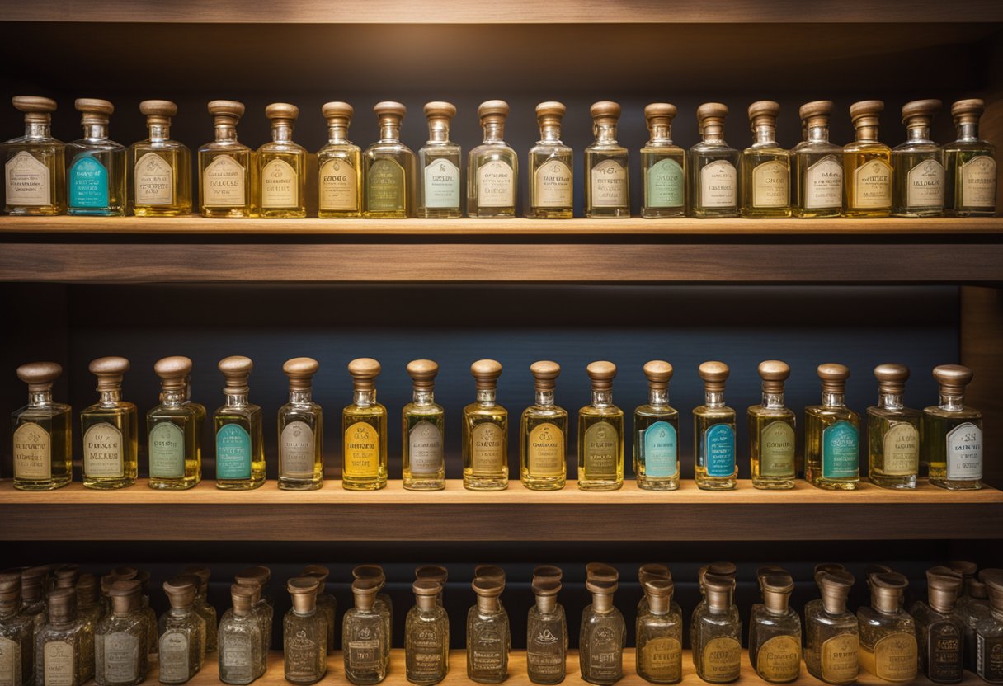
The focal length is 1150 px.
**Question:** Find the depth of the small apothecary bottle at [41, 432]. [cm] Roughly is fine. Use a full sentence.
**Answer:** From the viewpoint of this photo, the small apothecary bottle at [41, 432] is 93 cm away.

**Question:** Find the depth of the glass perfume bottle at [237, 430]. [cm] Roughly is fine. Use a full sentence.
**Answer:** From the viewpoint of this photo, the glass perfume bottle at [237, 430] is 94 cm away.

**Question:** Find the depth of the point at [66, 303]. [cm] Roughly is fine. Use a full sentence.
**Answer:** From the viewpoint of this photo, the point at [66, 303] is 106 cm away.

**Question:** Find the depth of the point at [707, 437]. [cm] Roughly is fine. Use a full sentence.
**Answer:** From the viewpoint of this photo, the point at [707, 437] is 95 cm away.

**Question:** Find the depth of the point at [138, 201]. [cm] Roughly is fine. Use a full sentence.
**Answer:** From the viewpoint of this photo, the point at [138, 201] is 94 cm away.

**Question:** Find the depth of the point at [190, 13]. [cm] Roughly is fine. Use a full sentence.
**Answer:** From the viewpoint of this photo, the point at [190, 13] is 89 cm away.

